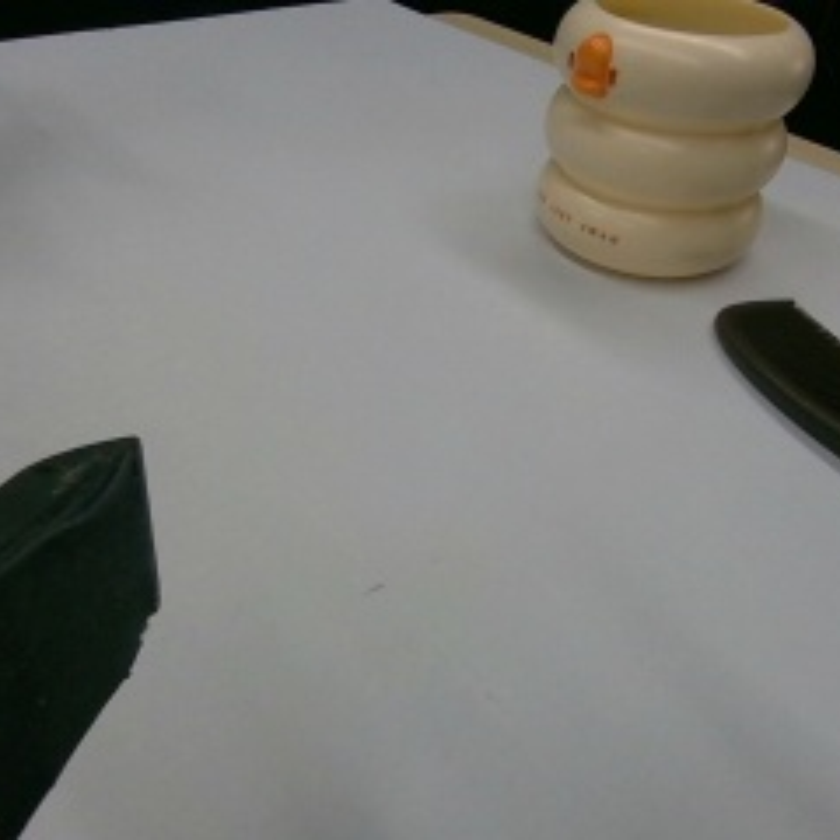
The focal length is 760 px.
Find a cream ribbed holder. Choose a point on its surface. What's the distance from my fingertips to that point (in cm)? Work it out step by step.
Where the fingertips would meet: pixel (517, 463), depth ≈ 11.2 cm
Cream ribbed holder: pixel (687, 71), depth ≈ 27.4 cm
Forward = object depth − fingertip depth = 27.4 − 11.2 = 16.2 cm
Right of the fingertips ≈ 7.4 cm
Down from the fingertips ≈ -13.2 cm
Total distance = √(forward² + right² + down²) = √(16.2² + 7.4² + (-13.2)²) = 22.2 cm
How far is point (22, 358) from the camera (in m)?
0.269
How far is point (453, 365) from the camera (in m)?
0.280
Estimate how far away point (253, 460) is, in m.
0.239
